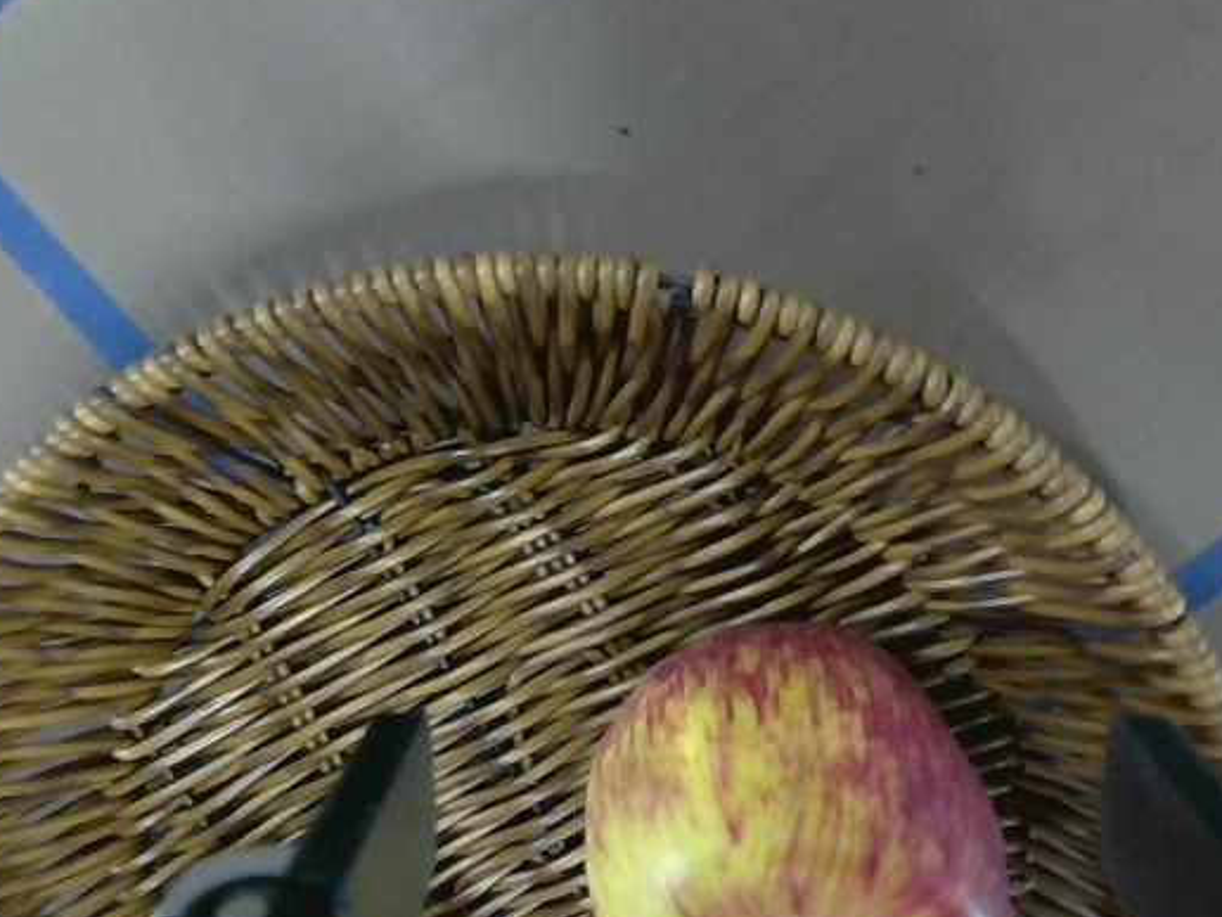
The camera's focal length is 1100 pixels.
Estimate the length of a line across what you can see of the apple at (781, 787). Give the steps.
Real size ≈ 6.3 cm
Endpoints: (588, 787), (983, 787)
Apparent size = 983 - 588 = 395 px
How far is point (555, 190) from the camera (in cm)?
18.2
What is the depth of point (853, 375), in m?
0.177
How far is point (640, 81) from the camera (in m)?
0.181
